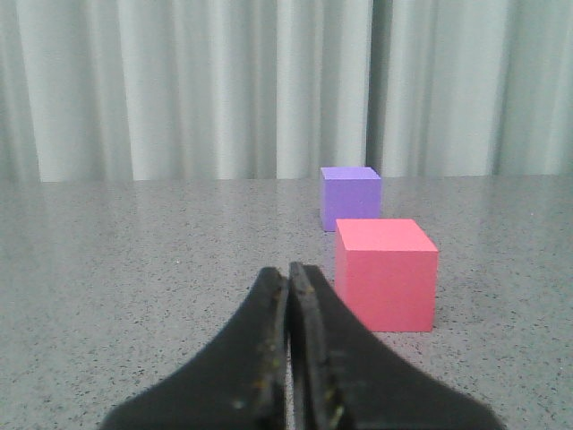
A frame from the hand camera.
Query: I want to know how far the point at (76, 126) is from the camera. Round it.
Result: 28 in.
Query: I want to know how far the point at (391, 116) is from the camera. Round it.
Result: 28 in.
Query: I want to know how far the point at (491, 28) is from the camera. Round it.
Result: 26 in.
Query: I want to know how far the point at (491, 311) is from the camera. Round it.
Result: 13 in.
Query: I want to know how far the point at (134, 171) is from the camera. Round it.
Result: 28 in.
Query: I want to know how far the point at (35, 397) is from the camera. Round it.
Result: 10 in.
